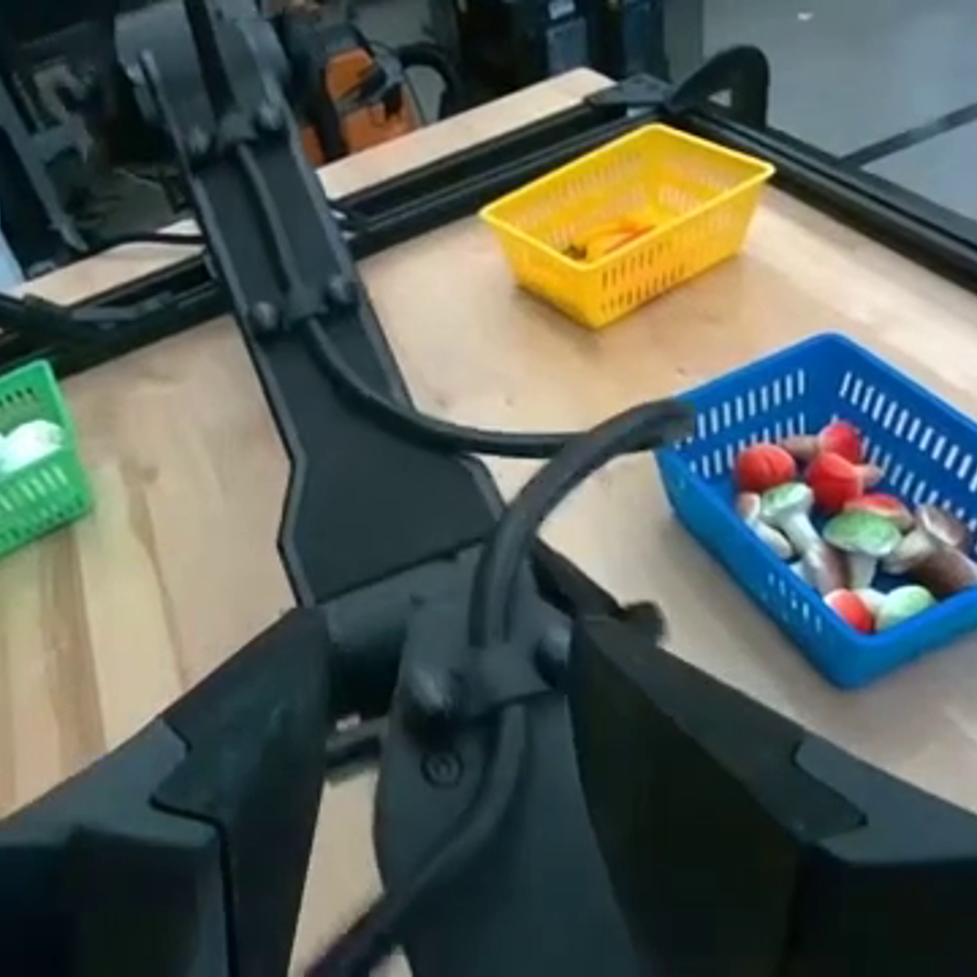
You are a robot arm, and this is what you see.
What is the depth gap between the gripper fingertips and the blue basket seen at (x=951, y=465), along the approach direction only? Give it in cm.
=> 26.3
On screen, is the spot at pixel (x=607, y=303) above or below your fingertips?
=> above
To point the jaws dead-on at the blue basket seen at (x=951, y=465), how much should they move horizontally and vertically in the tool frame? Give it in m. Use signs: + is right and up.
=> 0.239, -0.066
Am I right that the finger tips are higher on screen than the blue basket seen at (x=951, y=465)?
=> no
